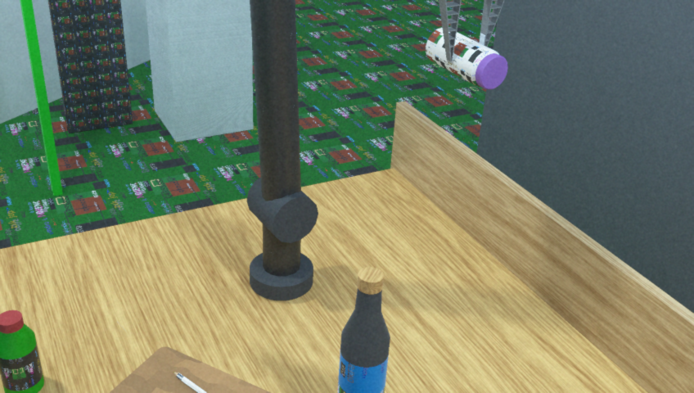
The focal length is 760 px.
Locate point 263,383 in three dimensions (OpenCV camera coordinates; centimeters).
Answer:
(-11.5, 25.6, 104.3)

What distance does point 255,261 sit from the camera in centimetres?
122.6

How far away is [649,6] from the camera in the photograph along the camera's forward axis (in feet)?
5.49

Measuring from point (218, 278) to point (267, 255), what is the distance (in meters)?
0.11

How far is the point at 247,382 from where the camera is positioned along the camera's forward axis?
1042 millimetres

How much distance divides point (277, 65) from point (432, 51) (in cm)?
34.5

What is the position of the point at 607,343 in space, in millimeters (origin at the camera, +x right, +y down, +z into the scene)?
(383, 216, 1119)

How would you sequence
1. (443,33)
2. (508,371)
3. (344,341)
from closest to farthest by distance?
(344,341)
(508,371)
(443,33)

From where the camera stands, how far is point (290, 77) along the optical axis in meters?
1.03

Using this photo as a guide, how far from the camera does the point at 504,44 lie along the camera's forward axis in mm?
2141

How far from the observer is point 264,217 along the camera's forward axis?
44.65 inches

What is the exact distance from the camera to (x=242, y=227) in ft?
4.51

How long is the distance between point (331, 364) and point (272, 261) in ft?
0.64

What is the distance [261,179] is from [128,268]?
0.980 feet

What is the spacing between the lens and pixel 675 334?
1000 mm

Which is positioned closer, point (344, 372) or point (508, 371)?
point (344, 372)

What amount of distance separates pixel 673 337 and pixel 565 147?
1.05m

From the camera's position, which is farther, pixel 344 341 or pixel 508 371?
pixel 508 371

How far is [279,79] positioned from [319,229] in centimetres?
42.1

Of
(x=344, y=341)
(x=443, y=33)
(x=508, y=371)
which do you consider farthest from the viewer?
(x=443, y=33)

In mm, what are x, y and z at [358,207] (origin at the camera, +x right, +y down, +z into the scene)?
(23, 21, 1454)

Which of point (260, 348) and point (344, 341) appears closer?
point (344, 341)

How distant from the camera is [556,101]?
2.00m
